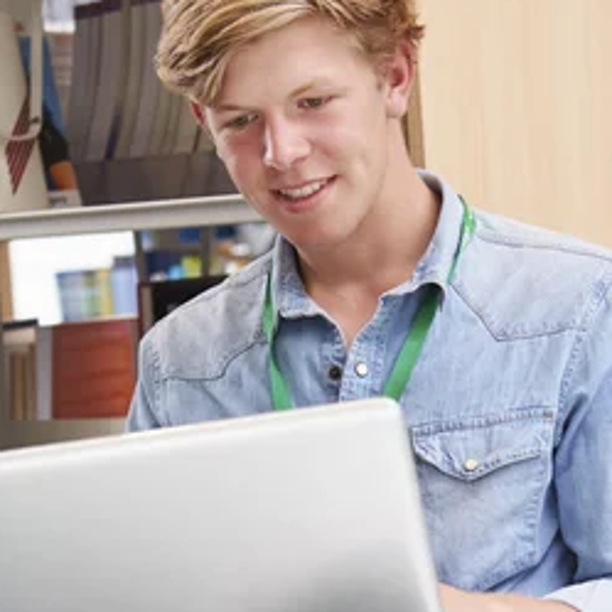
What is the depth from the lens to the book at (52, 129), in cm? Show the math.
Edges: (29, 38), (62, 202)
Real size across the view: about 18.7 cm
Size in pixels = sqrt((62 - 29)^2 + (202 - 38)^2) = 167 px
Focal length: about 1940 px
Distance from the camera = focal length * real size / size in pixels = 1940 * 18.7 / 167 = 217.2 cm
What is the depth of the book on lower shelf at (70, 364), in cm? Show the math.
Edges: (6, 370), (136, 370)
Real size across the view: about 16.8 cm
Size in pixels = 136 - 6 = 130 px
Distance from the camera = focal length * real size / size in pixels = 1940 * 16.8 / 130 = 250.7 cm
